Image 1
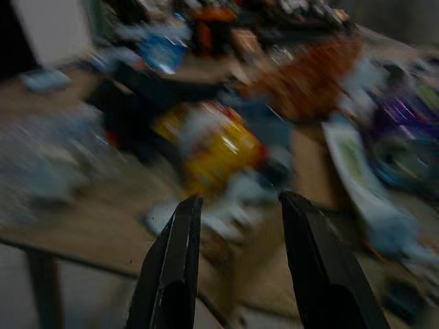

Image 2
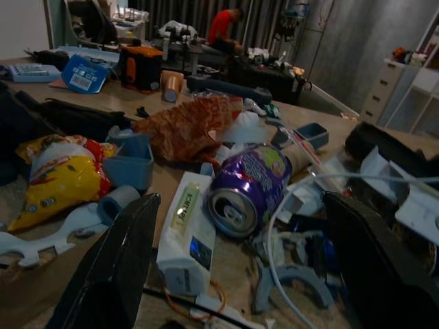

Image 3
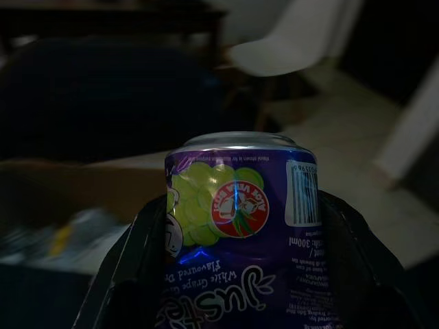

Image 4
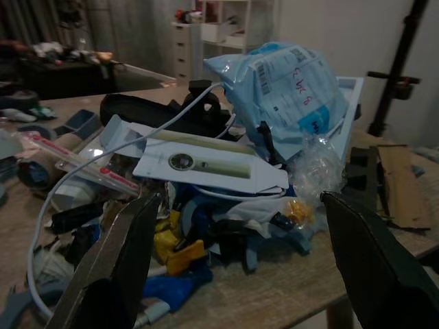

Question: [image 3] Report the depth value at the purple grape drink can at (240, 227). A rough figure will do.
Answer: Close to 8cm.

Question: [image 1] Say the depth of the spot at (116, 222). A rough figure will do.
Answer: 23cm or so.

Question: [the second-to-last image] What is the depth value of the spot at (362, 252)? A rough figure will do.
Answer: Roughly 7cm.

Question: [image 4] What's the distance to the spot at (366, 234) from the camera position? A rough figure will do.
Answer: I'd estimate 8cm.

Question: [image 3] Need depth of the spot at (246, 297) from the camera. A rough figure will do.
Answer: It's roughly 8cm from the lens.

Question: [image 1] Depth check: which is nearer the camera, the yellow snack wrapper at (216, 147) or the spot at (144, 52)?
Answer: That's the yellow snack wrapper at (216, 147).

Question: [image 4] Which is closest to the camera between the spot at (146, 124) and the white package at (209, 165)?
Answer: The nearer one is the white package at (209, 165).

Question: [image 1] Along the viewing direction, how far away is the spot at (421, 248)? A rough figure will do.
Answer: Looks like 19cm.

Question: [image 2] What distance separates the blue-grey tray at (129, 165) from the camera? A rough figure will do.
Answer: I'd estimate 28cm.

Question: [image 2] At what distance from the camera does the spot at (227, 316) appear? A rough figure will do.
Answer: About 20cm.

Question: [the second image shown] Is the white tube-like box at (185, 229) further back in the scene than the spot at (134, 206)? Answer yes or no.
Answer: Yes

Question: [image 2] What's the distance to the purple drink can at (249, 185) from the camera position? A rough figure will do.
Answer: 26cm.

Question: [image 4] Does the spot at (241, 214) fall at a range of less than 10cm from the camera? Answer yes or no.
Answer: No

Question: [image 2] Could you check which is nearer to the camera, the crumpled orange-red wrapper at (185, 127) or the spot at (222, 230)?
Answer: Looks like the spot at (222, 230).

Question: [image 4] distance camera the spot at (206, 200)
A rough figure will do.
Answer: Around 28cm.

